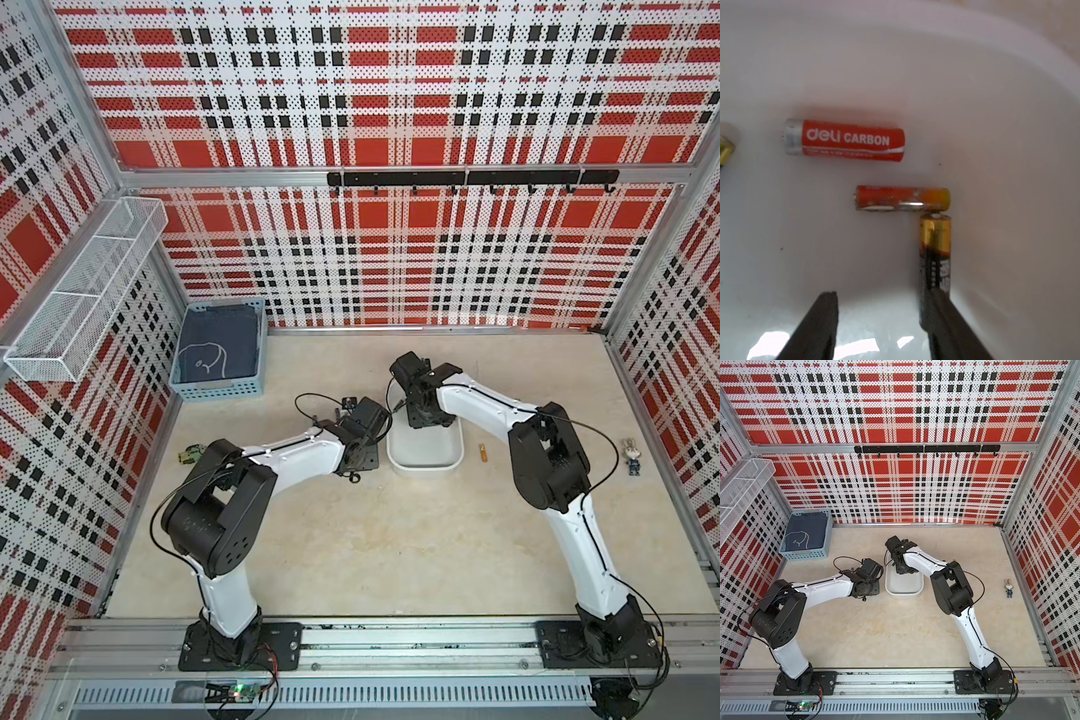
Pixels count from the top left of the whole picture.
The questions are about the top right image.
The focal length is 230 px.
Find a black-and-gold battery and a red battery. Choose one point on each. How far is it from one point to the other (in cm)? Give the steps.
Black-and-gold battery: at (934, 257), depth ≈ 10.2 cm
Red battery: at (844, 143), depth ≈ 9.3 cm
Gap in the image plane ≈ 6.0 cm
Depth gap = 10.2 - 9.3 = 0.9 cm
Straight-line distance = √(gap in the image plane² + depth gap²) = √(6.0² + 0.9²) = 6.1 cm
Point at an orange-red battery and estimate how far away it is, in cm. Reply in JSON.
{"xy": [903, 198], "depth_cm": 10.3}
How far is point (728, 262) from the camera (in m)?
0.10
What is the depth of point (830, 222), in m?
0.11
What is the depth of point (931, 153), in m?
0.12
